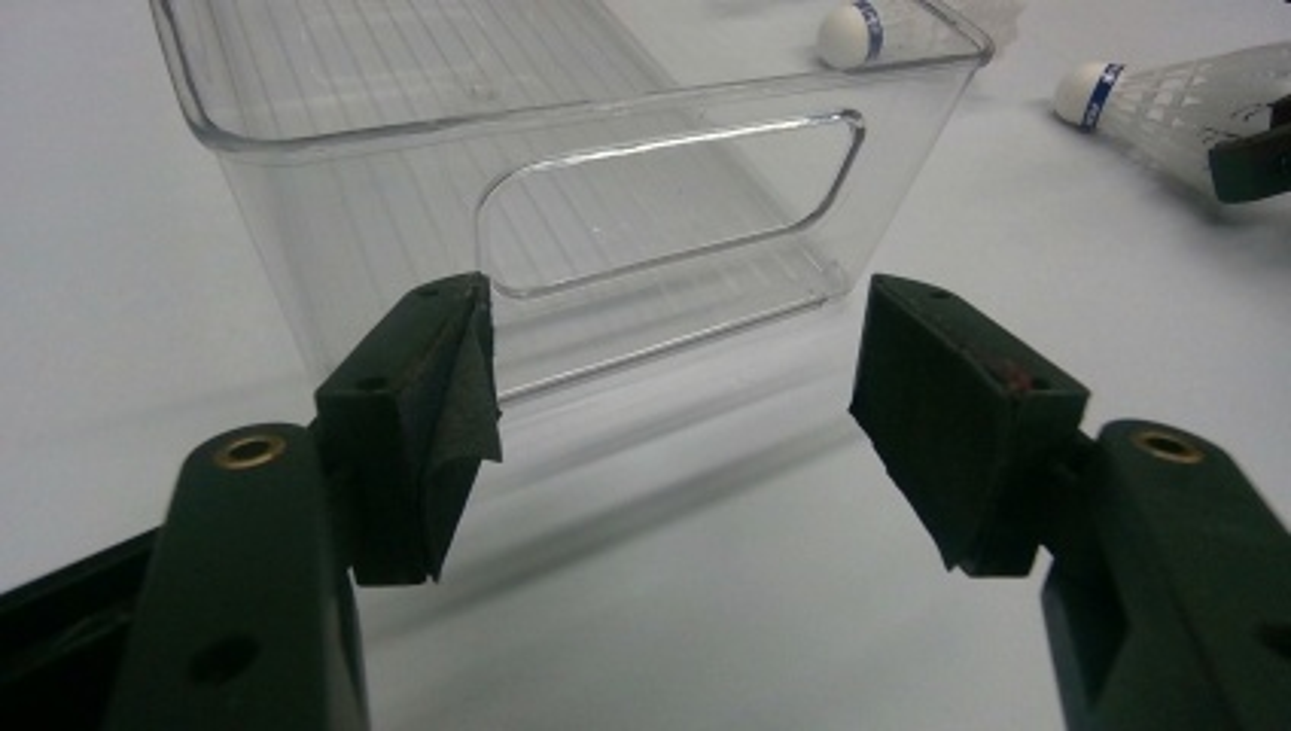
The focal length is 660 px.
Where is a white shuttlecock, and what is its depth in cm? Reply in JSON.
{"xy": [1179, 108], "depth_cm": 26.1}
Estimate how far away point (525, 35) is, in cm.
27.6
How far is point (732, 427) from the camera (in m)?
0.169
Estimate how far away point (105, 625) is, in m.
0.063
